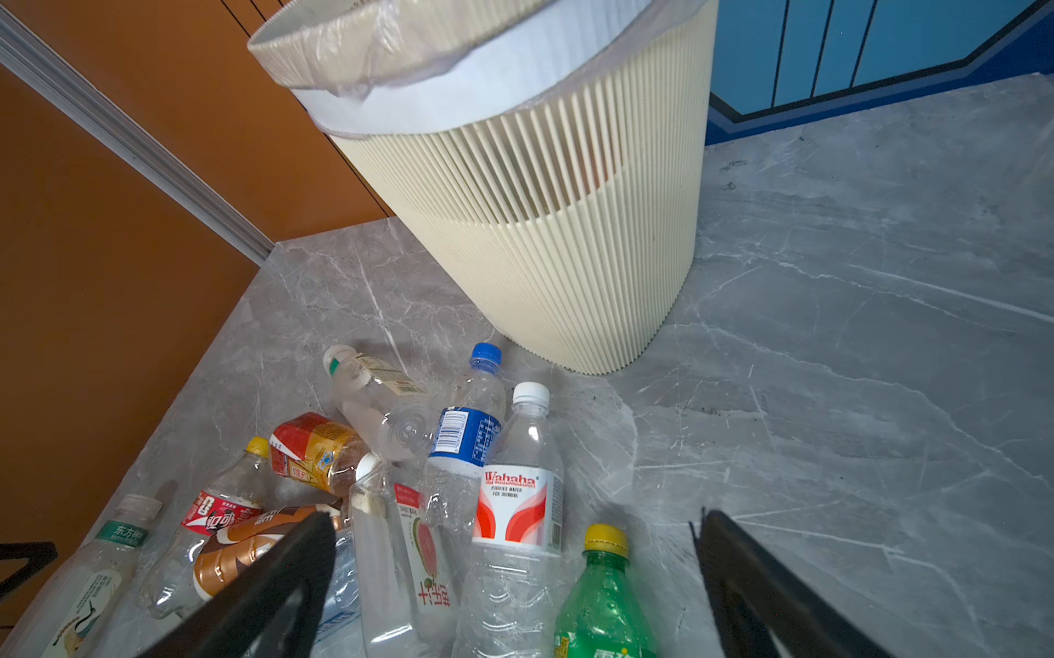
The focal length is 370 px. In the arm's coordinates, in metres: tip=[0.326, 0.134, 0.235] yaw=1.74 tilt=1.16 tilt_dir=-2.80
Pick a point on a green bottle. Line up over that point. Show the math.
Green bottle: pixel (604, 603)
Spot straight below the gripper: (626, 584)
Offset right in the picture: about -0.013 m
Offset up in the picture: about -0.010 m
Picture right, in the arm's axes = (cos(yaw), sin(yaw)) = (cos(1.74), sin(1.74)) = (-0.168, 0.986)
Picture up, in the arm's axes = (-sin(yaw), cos(yaw)) = (-0.986, -0.168)
Move = offset right * picture right + offset up * picture up = -0.013 * (-0.168, 0.986) + (-0.010) * (-0.986, -0.168) = (0.012, -0.011) m
Goal = tip + move = (0.326, 0.134) + (0.012, -0.011) = (0.338, 0.123) m
Distance to move = sqrt(0.012^2 + (-0.011)^2) = 0.016 m
Lined up before the move (within 0.02 m)? 0.016 < 0.02, so yes
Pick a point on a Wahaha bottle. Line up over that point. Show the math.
Wahaha bottle: pixel (516, 500)
Spot straight below the gripper: (626, 584)
Offset right in the picture: about -0.062 m
Offset up in the picture: about 0.046 m
Picture right, in the arm's axes = (cos(yaw), sin(yaw)) = (cos(1.74), sin(1.74)) = (-0.168, 0.986)
Picture up, in the arm's axes = (-sin(yaw), cos(yaw)) = (-0.986, -0.168)
Move = offset right * picture right + offset up * picture up = -0.062 * (-0.168, 0.986) + 0.046 * (-0.986, -0.168) = (-0.035, -0.069) m
Goal = tip + move = (0.326, 0.134) + (-0.035, -0.069) = (0.291, 0.065) m
Distance to move = sqrt((-0.035)^2 + (-0.069)^2) = 0.077 m
Lined up before the move (within 0.02 m)? 0.077 >= 0.02, so no
